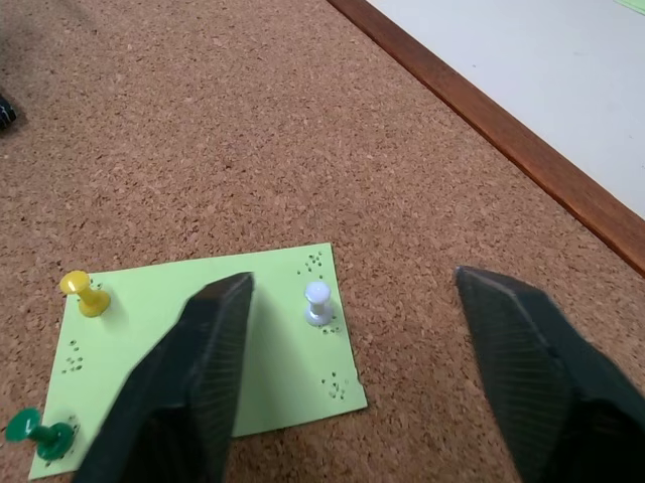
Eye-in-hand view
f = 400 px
How far away from the viewer does the spot at <281, 242> sit? Use centimetres. Leave out the unit.
=> 12.1
I need the actual distance from the spot at <54, 134> to the spot at <558, 146>, not the on-screen one. Use centimetres. Leave out the unit.
=> 19.8
Determine whether the spot at <54, 134> is positioned at a distance of less than 9.8 cm from the camera. Yes or no?
=> No.
Which is nearer in depth, the spot at <558, 146> or the spot at <462, 186>?
=> spot at <462, 186>
Which one is more distant from the lens: the spot at <292, 88> or the spot at <301, 20>?
=> spot at <301, 20>
Between the spot at <301, 20> and the spot at <462, 186>, how far is it? Use centimetres. Leave out the unit.
=> 12.6
